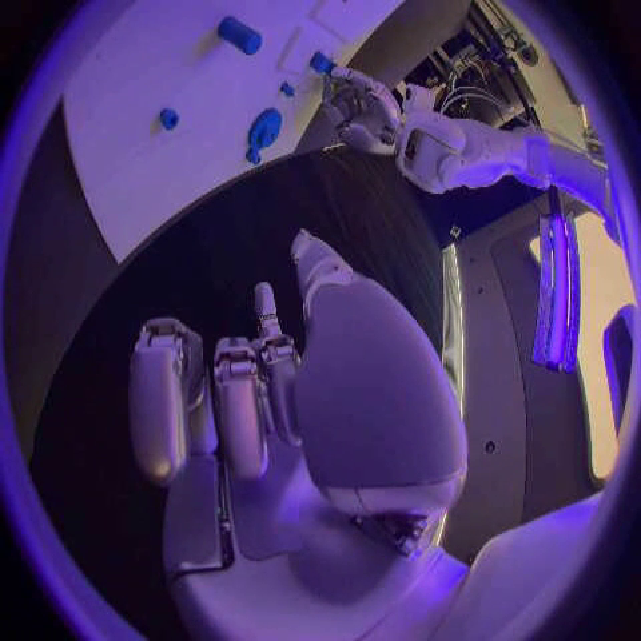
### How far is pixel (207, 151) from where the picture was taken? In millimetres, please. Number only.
159

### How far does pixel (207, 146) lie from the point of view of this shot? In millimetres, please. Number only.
152

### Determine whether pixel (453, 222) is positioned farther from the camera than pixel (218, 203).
Yes

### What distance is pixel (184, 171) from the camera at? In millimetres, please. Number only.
151

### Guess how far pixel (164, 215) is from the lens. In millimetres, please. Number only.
169

